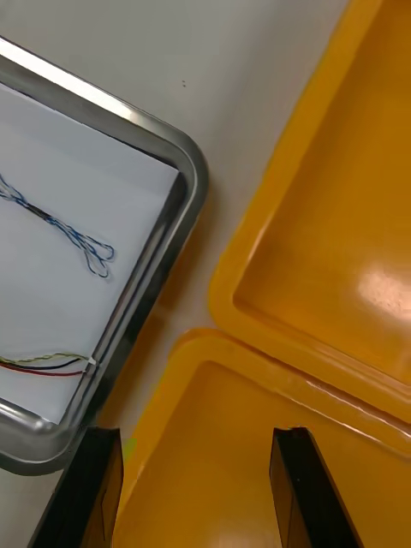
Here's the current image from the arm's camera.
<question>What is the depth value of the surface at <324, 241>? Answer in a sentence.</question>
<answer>By my estimate, the surface at <324, 241> is 260 millimeters from the camera.</answer>
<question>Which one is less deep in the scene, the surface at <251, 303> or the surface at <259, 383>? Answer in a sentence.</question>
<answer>Comparing how far the surface at <251, 303> and the surface at <259, 383> are from the camera, the nearer is the surface at <259, 383>.</answer>
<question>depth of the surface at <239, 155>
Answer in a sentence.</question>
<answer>The surface at <239, 155> appears at a camera distance of 257 millimeters.</answer>
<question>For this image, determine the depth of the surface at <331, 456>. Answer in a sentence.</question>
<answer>The surface at <331, 456> is at a depth of 266 millimeters.</answer>
